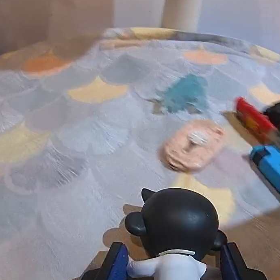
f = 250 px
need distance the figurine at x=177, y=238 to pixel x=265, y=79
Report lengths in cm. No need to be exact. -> Roughly 26 centimetres.
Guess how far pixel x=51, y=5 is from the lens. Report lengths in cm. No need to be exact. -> Roughly 34 centimetres.
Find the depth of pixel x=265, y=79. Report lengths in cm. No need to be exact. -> Roughly 29 centimetres.
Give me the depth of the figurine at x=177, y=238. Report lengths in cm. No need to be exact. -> Roughly 10 centimetres.
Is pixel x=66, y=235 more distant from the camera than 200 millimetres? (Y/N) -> N.
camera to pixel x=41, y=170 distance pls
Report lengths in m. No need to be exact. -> Roughly 0.16 metres.
